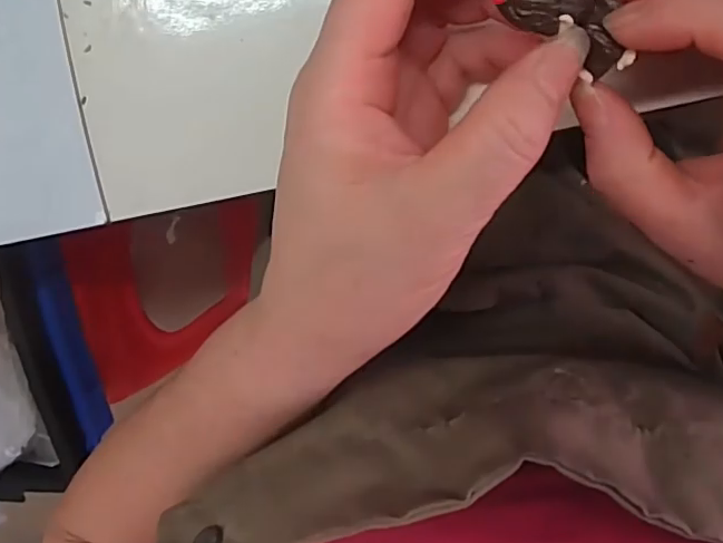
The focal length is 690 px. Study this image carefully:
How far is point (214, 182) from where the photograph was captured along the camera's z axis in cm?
26.3

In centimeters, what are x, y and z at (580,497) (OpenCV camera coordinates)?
(6.4, 6.8, 18.8)

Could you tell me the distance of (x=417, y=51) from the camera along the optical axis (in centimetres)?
20.5

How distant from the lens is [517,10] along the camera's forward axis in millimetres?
162

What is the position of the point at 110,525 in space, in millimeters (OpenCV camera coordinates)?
(-110, 117, 278)

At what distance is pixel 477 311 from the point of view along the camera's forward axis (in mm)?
341

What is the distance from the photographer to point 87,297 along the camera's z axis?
65.7 cm

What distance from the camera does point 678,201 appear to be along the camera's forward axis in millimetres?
185

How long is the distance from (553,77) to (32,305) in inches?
21.02

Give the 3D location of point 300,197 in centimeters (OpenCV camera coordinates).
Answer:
(-1.7, -2.0, 18.5)

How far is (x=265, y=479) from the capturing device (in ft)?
0.751

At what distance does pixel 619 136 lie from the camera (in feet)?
0.591

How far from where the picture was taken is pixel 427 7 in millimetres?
198
